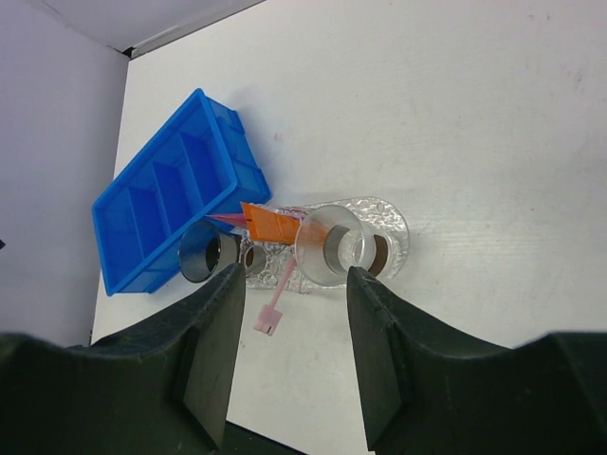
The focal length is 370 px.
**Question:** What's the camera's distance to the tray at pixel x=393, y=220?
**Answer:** I'd estimate 45.6 cm.

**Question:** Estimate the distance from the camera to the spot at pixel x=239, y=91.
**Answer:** Maybe 65.2 cm.

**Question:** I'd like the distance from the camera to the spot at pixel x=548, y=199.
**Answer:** About 36.9 cm.

